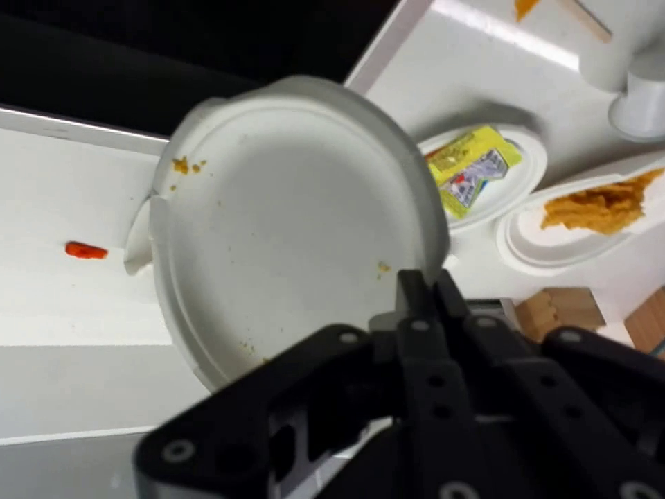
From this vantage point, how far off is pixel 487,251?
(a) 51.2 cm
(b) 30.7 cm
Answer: (a)
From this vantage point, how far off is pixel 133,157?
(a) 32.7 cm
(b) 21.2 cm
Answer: (a)
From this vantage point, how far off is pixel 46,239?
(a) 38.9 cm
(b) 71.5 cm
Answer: (a)
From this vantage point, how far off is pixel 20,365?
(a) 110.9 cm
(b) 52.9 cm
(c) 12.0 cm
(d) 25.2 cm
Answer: (b)
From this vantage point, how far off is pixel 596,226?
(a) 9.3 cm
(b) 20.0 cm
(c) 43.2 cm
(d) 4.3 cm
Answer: (c)
